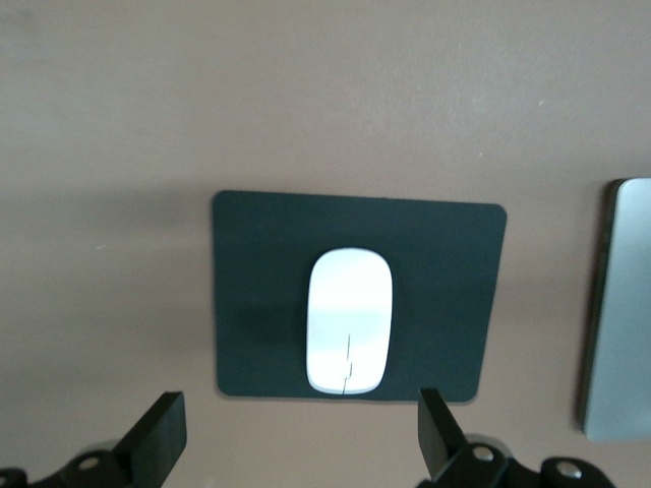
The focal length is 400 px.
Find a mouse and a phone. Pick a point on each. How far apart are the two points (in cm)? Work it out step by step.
Mouse: at (351, 284), depth ≈ 28.4 cm
Phone: at (615, 399), depth ≈ 32.2 cm
Gap across the image ≈ 24.1 cm
Depth gap = 32.2 − 28.4 = 3.8 cm
Straight-line distance = √(gap across the image² + depth gap²) = √(24.1² + 3.8²) = 24.4 cm
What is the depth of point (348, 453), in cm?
33.4
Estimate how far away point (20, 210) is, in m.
0.269
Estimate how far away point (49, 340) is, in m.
0.296
